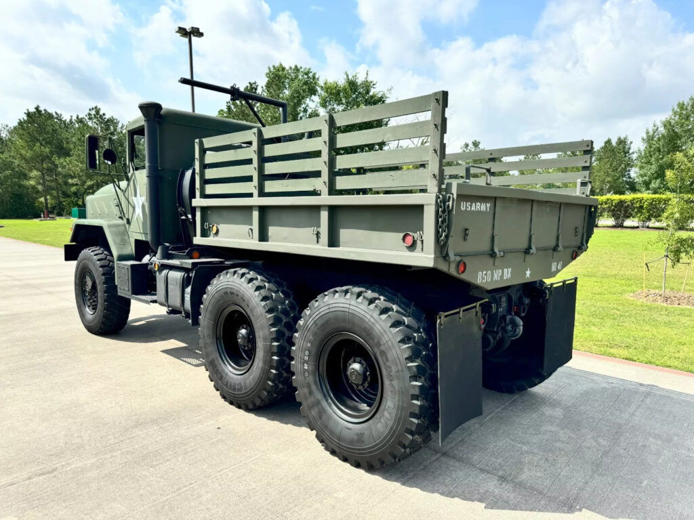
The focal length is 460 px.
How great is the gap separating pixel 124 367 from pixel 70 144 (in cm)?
5981

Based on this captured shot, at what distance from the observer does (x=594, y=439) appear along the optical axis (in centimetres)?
370

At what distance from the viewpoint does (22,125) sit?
5338 cm

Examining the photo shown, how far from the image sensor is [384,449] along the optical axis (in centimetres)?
306

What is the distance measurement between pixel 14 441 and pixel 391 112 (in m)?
3.70

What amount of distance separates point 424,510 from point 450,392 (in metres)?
0.71

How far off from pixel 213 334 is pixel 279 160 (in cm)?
206

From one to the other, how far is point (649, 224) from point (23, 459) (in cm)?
3952

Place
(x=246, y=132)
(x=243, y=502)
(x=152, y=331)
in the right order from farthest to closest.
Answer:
(x=152, y=331)
(x=246, y=132)
(x=243, y=502)

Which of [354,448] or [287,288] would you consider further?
[287,288]

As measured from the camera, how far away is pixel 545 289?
431cm

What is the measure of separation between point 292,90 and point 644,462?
2424 centimetres

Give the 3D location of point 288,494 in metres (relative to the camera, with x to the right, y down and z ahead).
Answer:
(-0.37, 1.47, 2.90)

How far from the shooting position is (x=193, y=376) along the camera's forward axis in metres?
4.98

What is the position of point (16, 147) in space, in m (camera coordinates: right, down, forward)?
(-37.88, -12.86, 53.06)

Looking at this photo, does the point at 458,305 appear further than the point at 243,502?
Yes

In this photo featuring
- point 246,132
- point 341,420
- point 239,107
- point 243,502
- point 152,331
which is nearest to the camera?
point 243,502

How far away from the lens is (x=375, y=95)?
22.8m

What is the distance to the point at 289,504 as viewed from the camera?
2.79 metres

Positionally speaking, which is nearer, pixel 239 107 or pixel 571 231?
pixel 571 231

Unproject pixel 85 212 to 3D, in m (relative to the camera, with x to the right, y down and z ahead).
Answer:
(-3.97, -0.71, 7.02)

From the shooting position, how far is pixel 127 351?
5789 millimetres

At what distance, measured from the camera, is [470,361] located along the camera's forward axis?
10.5 feet
